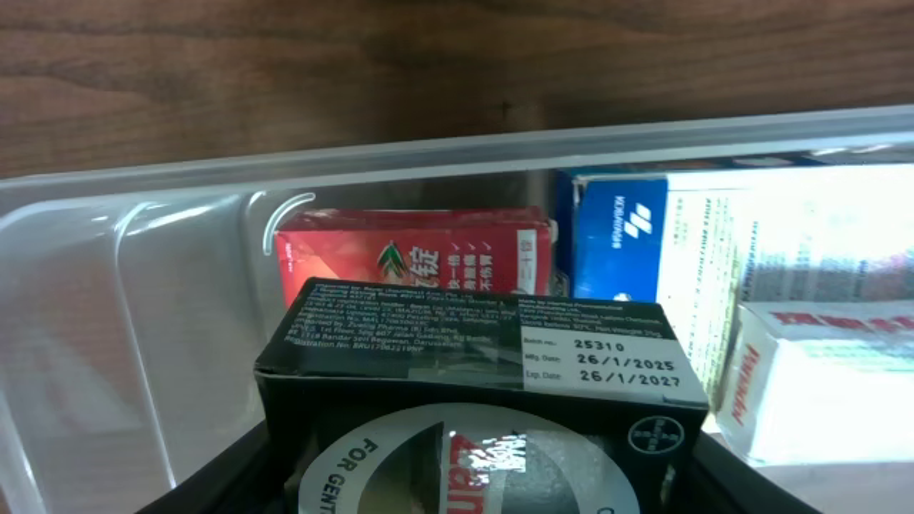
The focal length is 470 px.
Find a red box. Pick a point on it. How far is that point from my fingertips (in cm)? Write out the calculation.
Where the fingertips would meet: pixel (456, 422), depth ≈ 9.5 cm
Red box: pixel (467, 250), depth ≈ 14.4 cm
Forward = object depth − fingertip depth = 14.4 − 9.5 = 4.9 cm
Right of the fingertips ≈ 0.3 cm
Down from the fingertips ≈ -3.6 cm
Straight-line distance = √(forward² + right² + down²) = √(4.9² + 0.3² + (-3.6)²) = 6.1 cm
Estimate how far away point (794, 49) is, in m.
0.17
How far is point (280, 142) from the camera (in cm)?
17.0
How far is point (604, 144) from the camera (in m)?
0.17
